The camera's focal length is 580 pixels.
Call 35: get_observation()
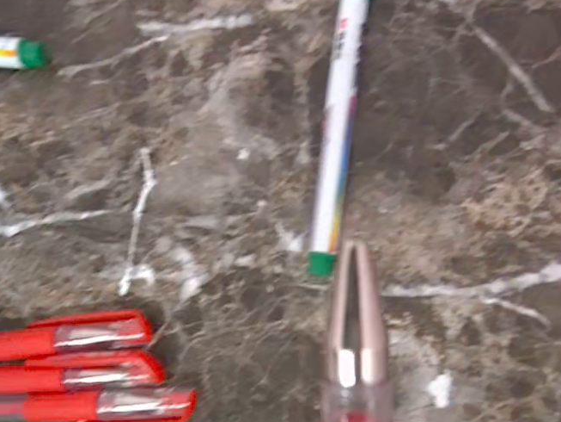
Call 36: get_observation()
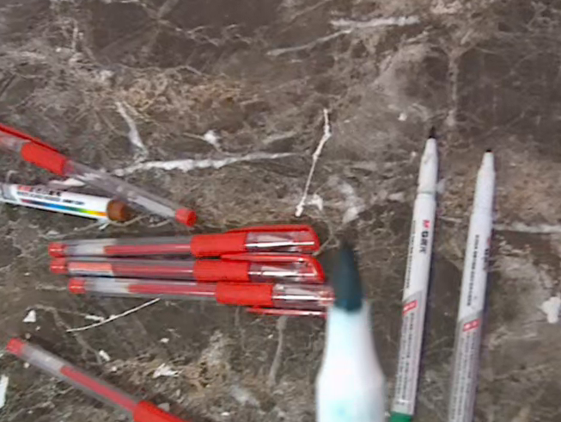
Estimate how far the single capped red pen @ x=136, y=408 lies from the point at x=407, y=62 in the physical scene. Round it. 21 centimetres
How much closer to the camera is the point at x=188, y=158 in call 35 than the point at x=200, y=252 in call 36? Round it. 6 centimetres
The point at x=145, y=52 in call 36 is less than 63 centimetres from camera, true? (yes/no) yes
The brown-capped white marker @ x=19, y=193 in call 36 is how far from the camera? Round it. 34 centimetres
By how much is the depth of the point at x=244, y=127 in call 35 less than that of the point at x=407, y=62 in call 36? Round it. 6 centimetres
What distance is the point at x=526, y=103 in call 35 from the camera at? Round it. 22 centimetres
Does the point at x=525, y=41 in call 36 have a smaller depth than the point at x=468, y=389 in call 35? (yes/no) no
